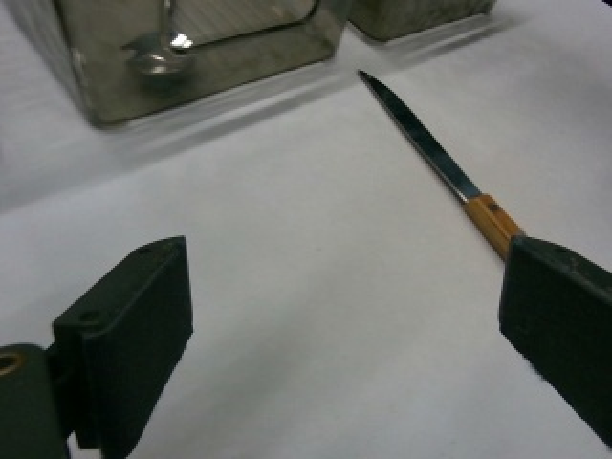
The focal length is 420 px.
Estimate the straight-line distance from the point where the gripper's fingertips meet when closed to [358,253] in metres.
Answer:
0.068

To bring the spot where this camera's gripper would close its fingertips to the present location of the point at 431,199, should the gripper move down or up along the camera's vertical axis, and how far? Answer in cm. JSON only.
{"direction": "up", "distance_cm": 2.2}

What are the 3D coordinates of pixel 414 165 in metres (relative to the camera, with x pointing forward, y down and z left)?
(0.219, -0.034, -0.057)

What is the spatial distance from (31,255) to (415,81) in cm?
22.8

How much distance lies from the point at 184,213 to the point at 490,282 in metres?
0.138

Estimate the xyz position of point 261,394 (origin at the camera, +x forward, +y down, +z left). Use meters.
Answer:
(0.140, 0.056, 0.015)

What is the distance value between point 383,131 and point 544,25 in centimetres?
23.8

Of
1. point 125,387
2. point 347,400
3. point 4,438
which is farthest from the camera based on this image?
point 347,400

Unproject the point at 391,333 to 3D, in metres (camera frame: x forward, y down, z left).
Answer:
(0.162, 0.041, -0.033)

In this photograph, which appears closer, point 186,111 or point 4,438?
point 4,438

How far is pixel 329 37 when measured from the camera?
0.769 ft

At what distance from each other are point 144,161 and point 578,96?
30.2cm

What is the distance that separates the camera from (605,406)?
0.232ft

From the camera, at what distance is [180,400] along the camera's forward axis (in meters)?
0.133

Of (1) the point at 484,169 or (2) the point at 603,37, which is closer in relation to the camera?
(1) the point at 484,169

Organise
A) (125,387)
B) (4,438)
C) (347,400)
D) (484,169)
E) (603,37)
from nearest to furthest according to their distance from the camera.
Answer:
(4,438) → (125,387) → (347,400) → (484,169) → (603,37)

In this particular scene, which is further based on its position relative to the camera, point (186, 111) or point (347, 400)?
point (186, 111)

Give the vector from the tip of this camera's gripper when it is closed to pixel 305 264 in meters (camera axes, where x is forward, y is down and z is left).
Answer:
(0.058, 0.007, 0.012)

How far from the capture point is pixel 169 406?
0.132 meters

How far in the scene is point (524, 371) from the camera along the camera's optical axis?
0.540 feet

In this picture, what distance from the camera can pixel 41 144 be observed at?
17.6cm

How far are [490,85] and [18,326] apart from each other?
294mm

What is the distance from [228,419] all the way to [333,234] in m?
0.086

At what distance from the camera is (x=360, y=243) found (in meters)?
0.183

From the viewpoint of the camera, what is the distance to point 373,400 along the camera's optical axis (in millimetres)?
146

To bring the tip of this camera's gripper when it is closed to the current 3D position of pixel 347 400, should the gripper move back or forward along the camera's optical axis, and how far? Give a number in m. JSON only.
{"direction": "forward", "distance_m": 0.031}

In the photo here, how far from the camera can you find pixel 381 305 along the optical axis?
0.168 meters
